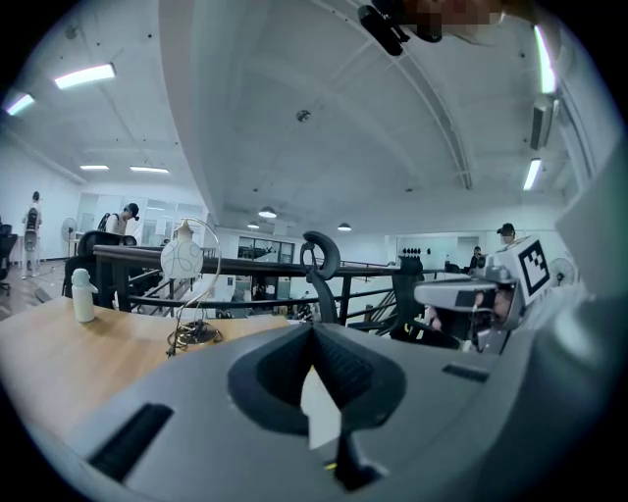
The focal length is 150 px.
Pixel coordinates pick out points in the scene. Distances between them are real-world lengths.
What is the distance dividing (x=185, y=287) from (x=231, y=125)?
3141mm

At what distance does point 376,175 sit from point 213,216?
5.246 metres

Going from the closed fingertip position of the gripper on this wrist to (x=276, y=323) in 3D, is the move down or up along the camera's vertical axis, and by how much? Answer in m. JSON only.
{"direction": "down", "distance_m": 0.283}

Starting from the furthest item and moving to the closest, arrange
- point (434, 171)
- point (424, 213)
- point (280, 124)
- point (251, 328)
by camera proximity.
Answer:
point (424, 213)
point (434, 171)
point (280, 124)
point (251, 328)

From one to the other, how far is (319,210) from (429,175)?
408.5 centimetres

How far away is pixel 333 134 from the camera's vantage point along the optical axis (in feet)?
7.833

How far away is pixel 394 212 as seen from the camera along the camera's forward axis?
17.064 ft

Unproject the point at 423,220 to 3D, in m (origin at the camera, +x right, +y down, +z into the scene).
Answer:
(4.506, -1.241, 5.175)

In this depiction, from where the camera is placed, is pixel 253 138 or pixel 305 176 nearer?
pixel 253 138

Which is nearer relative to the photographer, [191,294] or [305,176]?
[191,294]

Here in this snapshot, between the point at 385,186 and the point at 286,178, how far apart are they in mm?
2937

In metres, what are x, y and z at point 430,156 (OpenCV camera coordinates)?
(2.646, -2.132, 2.486)

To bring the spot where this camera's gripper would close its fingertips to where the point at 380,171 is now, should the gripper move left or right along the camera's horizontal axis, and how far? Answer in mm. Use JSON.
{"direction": "right", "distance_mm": 1702}

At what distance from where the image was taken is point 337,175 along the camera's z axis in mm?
3743

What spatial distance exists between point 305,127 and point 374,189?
111.84 inches

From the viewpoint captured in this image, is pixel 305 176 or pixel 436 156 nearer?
pixel 436 156

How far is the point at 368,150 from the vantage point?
2709mm

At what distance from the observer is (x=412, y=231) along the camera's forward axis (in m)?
5.215

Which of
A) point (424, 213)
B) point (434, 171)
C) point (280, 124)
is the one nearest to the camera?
point (280, 124)

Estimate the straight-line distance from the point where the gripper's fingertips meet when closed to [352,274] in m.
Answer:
1.050

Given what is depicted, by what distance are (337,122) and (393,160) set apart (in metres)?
1.667

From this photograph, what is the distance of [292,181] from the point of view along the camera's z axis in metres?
4.135

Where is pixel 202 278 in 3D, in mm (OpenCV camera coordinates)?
(-3039, 789, 3477)

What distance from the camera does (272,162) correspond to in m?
3.244

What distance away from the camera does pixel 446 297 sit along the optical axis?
124 millimetres

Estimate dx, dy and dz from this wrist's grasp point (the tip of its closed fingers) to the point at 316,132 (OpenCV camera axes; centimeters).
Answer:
(5.3, -227.6, 224.7)

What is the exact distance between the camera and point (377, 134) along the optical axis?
89.16 inches
